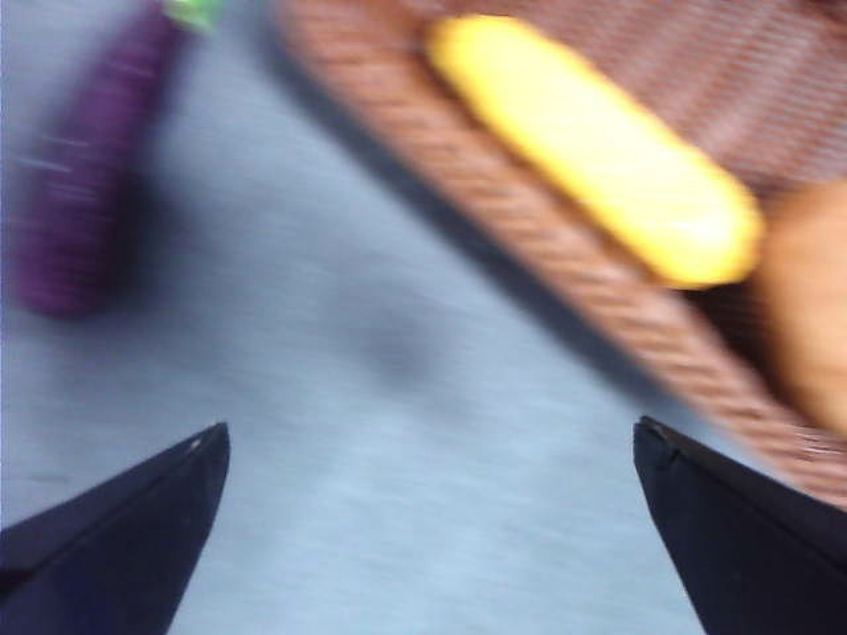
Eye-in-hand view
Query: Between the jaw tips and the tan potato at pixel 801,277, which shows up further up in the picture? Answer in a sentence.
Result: In the picture, the tan potato at pixel 801,277 appears further up.
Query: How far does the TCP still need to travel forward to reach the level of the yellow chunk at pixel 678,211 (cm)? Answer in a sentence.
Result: Along the gripper's pointing direction, the yellow chunk at pixel 678,211 lies ahead of the fingertips by 12.6 centimeters.
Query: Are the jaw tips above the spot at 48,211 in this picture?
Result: No.
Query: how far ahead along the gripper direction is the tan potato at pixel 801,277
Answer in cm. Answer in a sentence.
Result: Depth-wise, along the approach, the tan potato at pixel 801,277 lies in front of the fingers by 11.9 centimeters.
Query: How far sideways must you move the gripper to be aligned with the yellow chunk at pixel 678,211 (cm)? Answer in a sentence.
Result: Centering the tool tip on the yellow chunk at pixel 678,211 calls for a sideways translation of 9.8 centimeters right.
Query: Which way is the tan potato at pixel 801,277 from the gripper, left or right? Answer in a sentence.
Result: Compared with the jaws, the tan potato at pixel 801,277 is off to the right.
